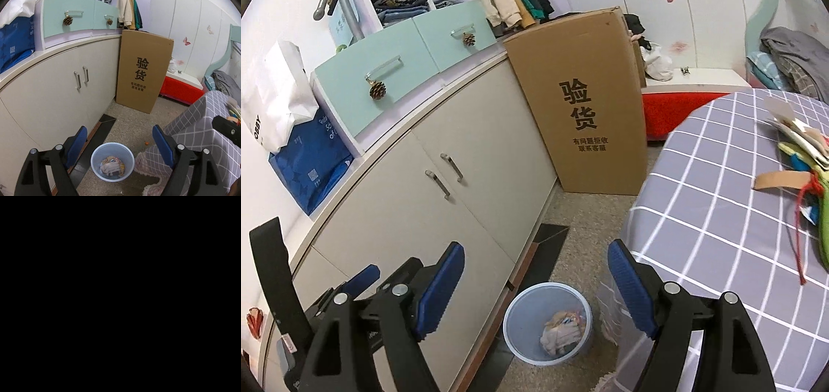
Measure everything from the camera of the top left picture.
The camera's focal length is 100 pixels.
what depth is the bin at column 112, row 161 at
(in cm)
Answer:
Its depth is about 62.6 cm.
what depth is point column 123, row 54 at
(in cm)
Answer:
Its depth is about 82.5 cm.
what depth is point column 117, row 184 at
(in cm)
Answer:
Its depth is about 53.1 cm.
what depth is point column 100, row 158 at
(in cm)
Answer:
Its depth is about 58.7 cm.
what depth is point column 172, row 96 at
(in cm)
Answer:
Its depth is about 126.9 cm.
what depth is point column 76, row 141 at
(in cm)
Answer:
Its depth is about 8.2 cm.
